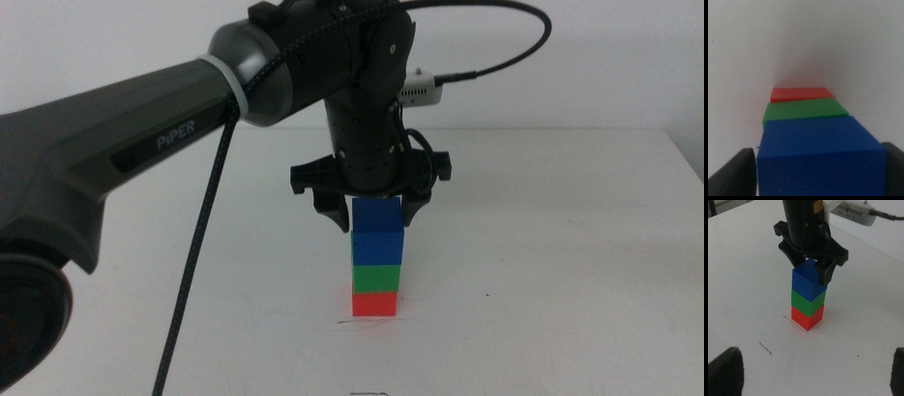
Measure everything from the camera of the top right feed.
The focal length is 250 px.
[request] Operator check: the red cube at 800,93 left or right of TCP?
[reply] left
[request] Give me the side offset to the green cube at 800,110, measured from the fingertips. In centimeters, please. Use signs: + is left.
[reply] 1.3
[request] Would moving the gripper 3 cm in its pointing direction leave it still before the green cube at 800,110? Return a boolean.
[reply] true
